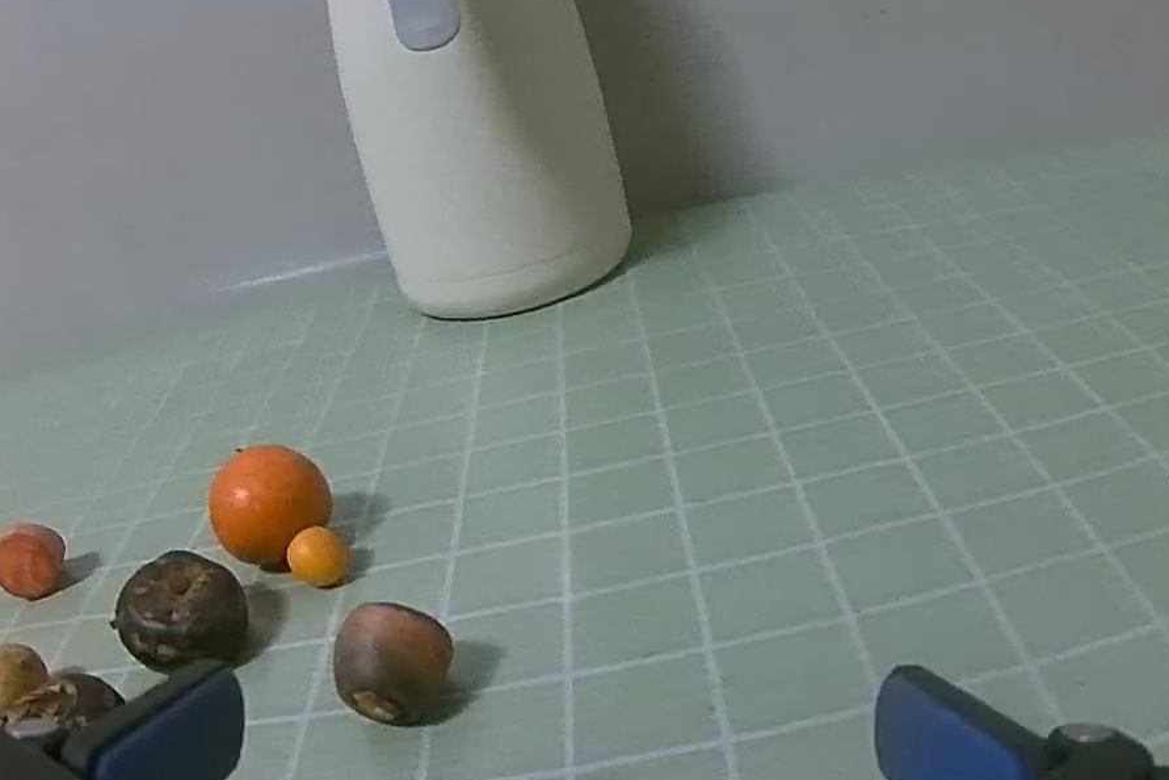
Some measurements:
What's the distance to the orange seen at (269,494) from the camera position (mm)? approx. 315 mm
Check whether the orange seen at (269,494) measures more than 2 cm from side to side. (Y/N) Y
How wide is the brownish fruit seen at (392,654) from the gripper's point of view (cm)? approx. 2.9 cm
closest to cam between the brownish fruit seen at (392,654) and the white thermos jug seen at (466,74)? the brownish fruit
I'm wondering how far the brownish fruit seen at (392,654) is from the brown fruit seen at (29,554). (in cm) approx. 19.7 cm
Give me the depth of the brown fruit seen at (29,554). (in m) approx. 0.342 m
